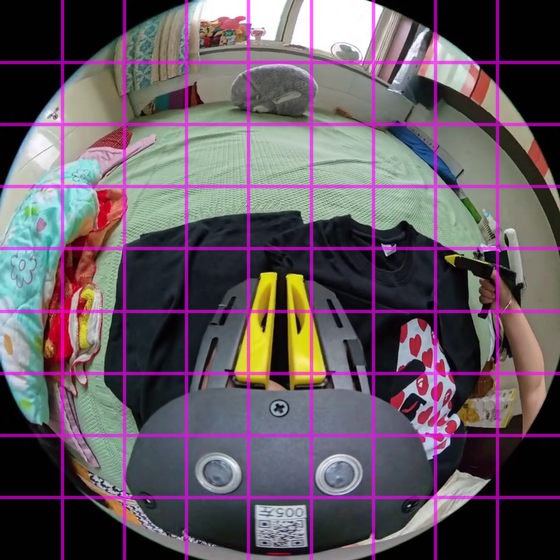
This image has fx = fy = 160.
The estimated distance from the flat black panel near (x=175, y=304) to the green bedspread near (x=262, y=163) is thirty-seven centimetres.
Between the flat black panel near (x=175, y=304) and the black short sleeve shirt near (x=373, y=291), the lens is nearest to the flat black panel.
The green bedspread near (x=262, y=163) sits thirty-four centimetres from the camera.
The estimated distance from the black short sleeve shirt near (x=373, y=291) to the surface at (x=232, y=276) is twenty-one centimetres.
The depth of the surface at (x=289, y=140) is forty-three centimetres.
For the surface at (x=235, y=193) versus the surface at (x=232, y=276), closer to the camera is the surface at (x=232, y=276).
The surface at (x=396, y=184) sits forty-three centimetres from the camera.
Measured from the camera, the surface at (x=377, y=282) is twenty-five centimetres away.
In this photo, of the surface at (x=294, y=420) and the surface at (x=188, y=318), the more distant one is the surface at (x=188, y=318).
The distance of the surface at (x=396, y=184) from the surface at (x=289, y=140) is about forty centimetres.
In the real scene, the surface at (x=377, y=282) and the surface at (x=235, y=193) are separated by thirty-one centimetres, point to point.
